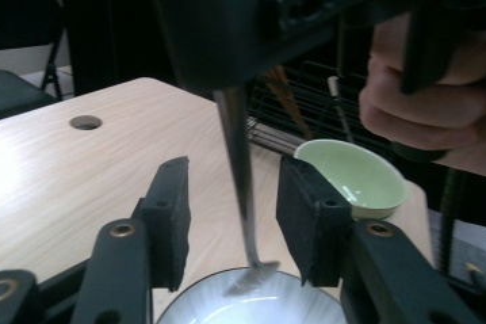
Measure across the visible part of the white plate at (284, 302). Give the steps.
True span: about 12.3 cm
Edge pixels: (179, 296), (329, 296)
Span in pixels = 329 - 179 = 150 px
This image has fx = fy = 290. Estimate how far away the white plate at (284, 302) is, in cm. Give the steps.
Distance from the camera = focal length * true span / span in pixels = 290 * 12.3 / 150 = 23.8 cm
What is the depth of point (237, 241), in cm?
32.4
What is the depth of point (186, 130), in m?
0.508
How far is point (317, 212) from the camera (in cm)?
7.2
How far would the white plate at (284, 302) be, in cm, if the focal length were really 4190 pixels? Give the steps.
Distance from the camera = focal length * true span / span in pixels = 4190 * 12.3 / 150 = 343.6 cm
